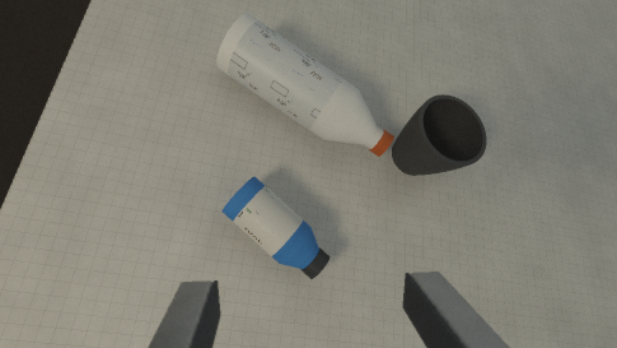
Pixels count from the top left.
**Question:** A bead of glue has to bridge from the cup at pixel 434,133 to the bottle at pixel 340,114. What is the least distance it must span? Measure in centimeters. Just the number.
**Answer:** 1.2

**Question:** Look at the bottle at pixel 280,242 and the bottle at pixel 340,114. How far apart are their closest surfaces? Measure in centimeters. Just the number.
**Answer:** 8.5

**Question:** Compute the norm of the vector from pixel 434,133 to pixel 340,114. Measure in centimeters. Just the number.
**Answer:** 14.8

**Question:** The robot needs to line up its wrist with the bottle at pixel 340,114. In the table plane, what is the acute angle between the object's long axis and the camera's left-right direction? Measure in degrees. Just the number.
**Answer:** 30

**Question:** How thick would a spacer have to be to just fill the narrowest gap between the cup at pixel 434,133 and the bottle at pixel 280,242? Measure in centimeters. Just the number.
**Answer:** 14.4

